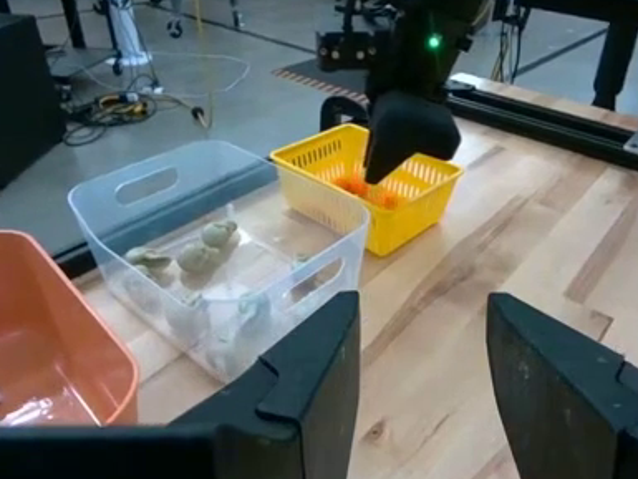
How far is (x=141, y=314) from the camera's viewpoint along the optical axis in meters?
0.41

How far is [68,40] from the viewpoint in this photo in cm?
370.9

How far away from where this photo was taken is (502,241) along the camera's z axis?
488 mm

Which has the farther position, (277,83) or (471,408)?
(277,83)

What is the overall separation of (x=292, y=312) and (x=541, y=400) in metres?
0.28

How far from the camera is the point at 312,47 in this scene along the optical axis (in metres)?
4.07

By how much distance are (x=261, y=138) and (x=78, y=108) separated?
101.5 centimetres

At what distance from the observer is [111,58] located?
3.63 metres

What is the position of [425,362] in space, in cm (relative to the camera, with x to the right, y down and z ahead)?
(7.5, 8.5, 37.1)

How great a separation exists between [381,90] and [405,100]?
35mm

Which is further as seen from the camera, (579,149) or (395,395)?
(579,149)

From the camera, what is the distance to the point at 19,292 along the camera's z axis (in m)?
0.39

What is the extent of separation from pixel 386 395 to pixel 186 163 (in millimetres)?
262

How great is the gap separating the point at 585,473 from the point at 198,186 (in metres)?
0.46

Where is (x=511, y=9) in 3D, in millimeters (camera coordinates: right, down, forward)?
(388, -465, 1030)

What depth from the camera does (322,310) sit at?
97mm

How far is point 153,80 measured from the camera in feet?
11.20

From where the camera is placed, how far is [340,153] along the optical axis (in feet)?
1.89

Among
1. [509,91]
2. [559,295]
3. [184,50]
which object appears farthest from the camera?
[184,50]

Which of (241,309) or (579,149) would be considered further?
(579,149)

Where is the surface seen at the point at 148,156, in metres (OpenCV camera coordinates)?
(-0.793, -0.392, 2.609)

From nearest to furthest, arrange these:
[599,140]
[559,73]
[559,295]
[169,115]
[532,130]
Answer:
[559,295], [599,140], [532,130], [169,115], [559,73]

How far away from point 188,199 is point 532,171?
38.1cm
